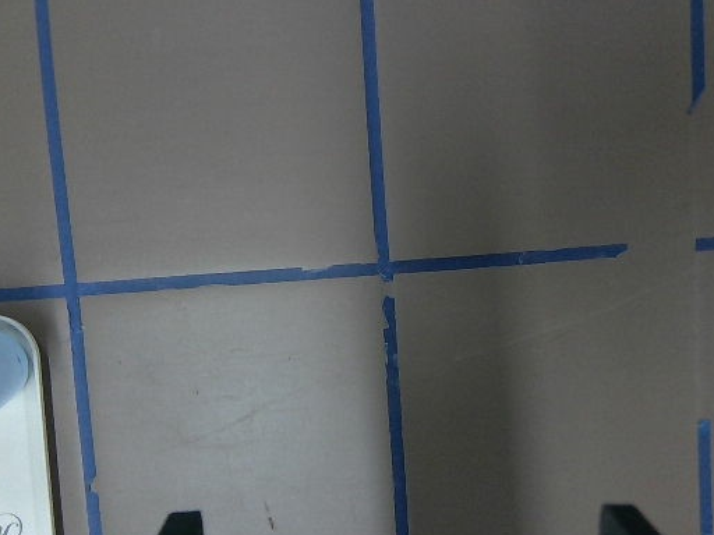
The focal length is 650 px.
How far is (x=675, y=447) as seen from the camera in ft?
1.66

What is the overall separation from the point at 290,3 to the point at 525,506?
1.396 ft

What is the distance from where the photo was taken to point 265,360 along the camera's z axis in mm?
497

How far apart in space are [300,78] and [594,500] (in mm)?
399

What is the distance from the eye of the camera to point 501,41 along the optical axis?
0.49m

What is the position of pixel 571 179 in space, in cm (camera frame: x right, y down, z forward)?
(16.2, -6.7, 49.5)

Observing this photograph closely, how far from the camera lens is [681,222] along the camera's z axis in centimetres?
49.8

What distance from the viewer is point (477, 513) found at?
0.51 metres

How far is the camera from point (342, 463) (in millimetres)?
502

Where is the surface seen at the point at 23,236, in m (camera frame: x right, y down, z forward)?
(-0.254, -0.024, 0.490)

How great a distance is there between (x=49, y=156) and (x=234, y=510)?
307mm

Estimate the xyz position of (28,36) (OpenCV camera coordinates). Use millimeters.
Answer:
(-244, -171, 482)

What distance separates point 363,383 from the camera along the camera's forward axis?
0.50 metres

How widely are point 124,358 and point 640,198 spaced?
0.41m

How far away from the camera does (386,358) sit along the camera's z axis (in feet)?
1.64

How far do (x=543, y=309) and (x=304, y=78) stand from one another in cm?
25.2

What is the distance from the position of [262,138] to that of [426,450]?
10.69 inches

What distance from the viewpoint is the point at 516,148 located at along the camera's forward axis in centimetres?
49.3
